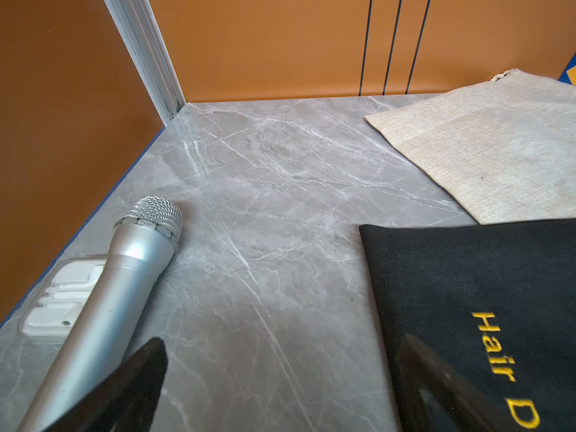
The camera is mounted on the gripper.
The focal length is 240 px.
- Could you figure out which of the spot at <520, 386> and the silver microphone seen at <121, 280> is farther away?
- The silver microphone seen at <121, 280>
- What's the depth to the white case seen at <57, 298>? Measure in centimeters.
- 18.2 centimeters
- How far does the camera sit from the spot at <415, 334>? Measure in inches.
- 5.8 inches
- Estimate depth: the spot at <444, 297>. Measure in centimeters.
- 15.9 centimeters
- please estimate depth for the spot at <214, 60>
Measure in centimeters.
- 39.8 centimeters
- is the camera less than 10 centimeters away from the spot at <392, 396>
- No
